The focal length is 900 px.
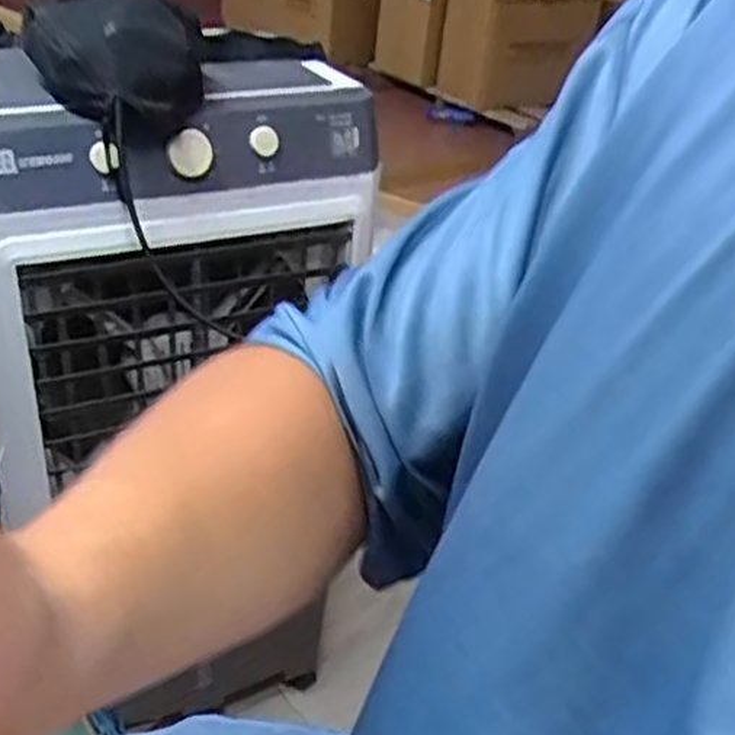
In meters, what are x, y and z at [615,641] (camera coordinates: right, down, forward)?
(0.066, 0.073, 0.237)

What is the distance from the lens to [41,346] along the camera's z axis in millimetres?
806

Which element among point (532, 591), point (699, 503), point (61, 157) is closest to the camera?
point (699, 503)

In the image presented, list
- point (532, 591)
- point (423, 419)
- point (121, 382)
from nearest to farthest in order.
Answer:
point (532, 591) → point (423, 419) → point (121, 382)

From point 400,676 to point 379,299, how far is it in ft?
0.456

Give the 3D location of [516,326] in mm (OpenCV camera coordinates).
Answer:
(48, -13, 306)

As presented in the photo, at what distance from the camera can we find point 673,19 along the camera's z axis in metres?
0.300

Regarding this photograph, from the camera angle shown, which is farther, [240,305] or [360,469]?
[240,305]

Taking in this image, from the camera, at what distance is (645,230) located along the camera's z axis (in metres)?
0.269

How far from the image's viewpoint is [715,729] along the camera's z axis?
196 millimetres

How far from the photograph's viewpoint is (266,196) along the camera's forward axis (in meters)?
0.858

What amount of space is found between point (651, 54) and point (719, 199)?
0.067 m

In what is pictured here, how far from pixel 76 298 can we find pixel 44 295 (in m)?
0.031

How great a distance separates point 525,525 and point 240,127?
637 mm

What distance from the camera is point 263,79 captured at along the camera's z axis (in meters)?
0.940

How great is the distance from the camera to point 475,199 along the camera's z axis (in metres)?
0.340

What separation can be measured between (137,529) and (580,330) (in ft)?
0.472

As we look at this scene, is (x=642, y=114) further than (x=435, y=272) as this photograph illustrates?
No

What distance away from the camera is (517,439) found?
28.3 centimetres

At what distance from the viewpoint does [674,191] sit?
0.265 m

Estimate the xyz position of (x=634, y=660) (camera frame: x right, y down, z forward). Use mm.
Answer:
(70, 77, 233)

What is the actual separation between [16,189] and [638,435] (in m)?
0.641

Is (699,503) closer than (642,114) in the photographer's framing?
Yes
